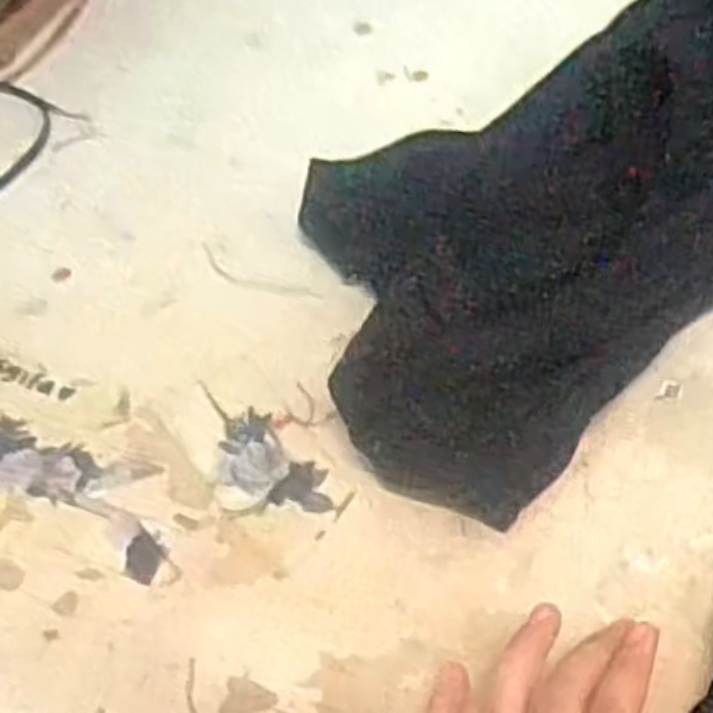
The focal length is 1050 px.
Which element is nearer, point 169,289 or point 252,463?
point 252,463

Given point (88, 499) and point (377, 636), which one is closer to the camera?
point (377, 636)

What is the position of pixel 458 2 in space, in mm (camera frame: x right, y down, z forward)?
(60, -193, 613)

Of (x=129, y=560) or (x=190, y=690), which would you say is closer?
(x=190, y=690)

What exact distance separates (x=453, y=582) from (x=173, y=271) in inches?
8.58

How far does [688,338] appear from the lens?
423mm

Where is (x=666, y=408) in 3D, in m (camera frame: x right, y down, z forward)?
(0.123, 0.021, 0.406)

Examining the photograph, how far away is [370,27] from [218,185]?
138 mm

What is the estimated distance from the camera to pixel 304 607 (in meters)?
0.380

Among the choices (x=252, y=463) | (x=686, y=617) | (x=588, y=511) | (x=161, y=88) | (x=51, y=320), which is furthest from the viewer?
(x=161, y=88)

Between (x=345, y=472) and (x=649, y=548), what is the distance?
0.406 feet

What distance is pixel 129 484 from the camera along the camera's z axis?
0.435 meters

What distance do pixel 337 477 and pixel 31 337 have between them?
6.54 inches

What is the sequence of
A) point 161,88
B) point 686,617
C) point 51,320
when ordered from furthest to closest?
point 161,88 > point 51,320 > point 686,617

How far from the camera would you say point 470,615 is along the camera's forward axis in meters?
0.365

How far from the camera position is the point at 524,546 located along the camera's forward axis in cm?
38.1

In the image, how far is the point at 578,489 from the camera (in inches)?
15.41

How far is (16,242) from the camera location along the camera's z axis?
548 mm

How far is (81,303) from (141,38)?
0.205 m

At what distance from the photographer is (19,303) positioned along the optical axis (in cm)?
51.5

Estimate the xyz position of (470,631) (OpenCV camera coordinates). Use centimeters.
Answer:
(4.0, 9.8, 36.1)

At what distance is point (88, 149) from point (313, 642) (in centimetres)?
32.2

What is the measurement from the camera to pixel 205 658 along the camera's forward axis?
1.233 ft
